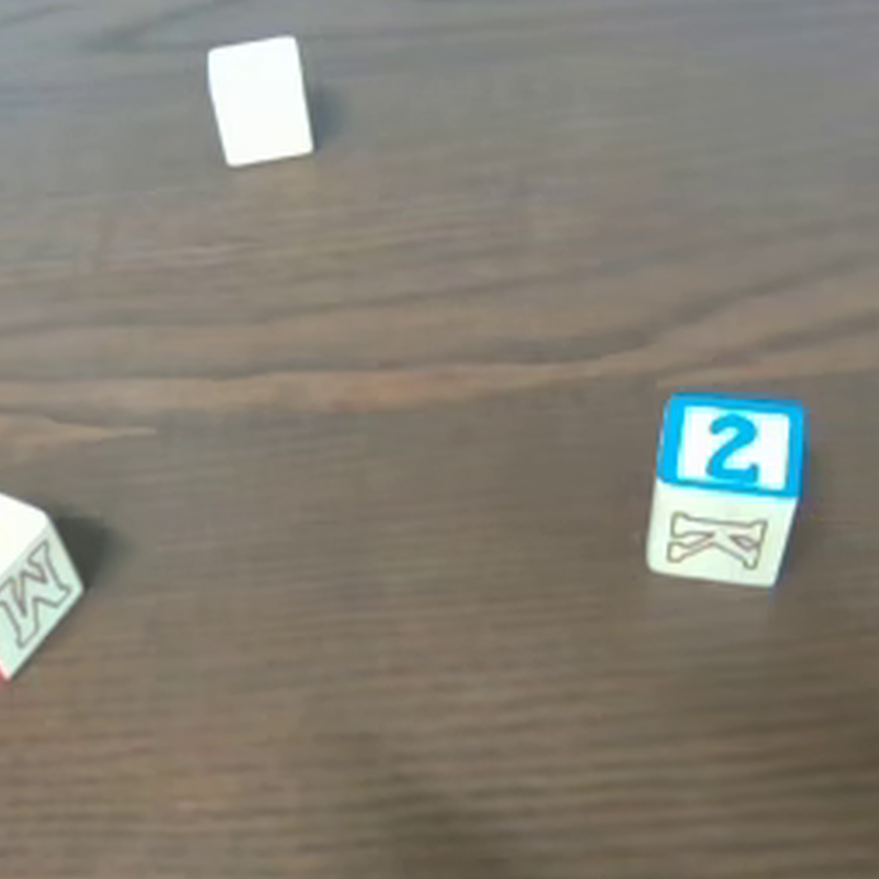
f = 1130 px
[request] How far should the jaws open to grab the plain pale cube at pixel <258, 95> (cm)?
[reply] Approximately 3 centimeters
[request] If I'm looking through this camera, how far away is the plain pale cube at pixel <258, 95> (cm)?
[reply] Approximately 39 centimeters
